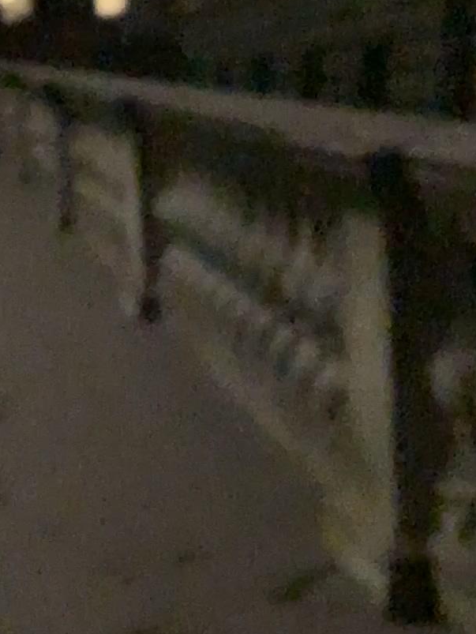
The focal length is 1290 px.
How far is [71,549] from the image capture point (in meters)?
3.42

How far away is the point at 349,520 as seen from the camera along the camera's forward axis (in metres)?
3.38

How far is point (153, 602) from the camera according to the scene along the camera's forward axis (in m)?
3.07

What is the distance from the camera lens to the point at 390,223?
286 cm

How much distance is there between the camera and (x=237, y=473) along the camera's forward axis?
3.88 metres

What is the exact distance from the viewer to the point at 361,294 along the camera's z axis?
306 cm

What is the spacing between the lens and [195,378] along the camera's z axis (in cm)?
488
